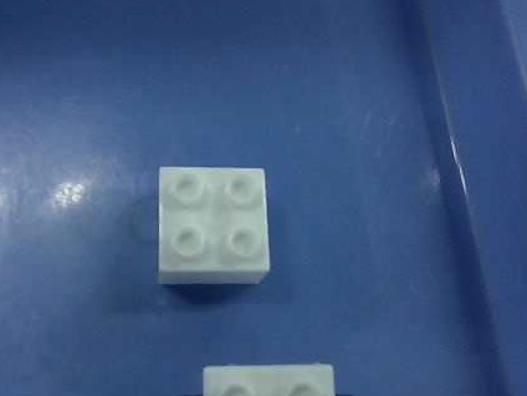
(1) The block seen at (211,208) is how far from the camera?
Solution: Approximately 16.9 centimeters
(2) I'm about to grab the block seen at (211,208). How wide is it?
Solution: Approximately 3.1 centimeters
